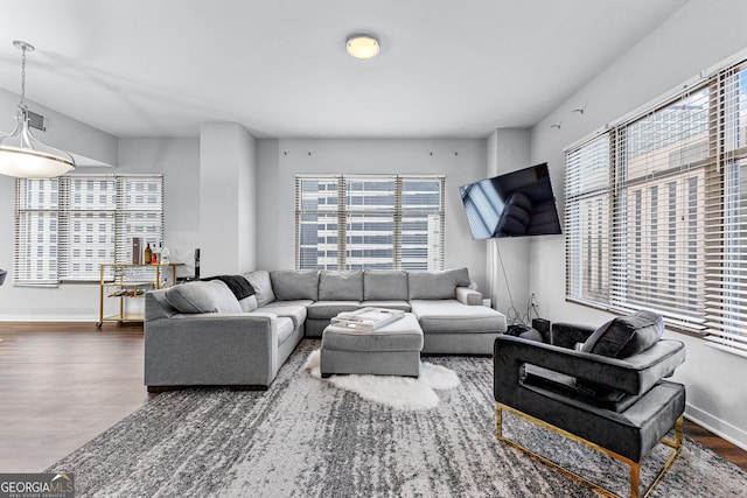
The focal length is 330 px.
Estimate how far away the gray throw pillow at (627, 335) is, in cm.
157.5
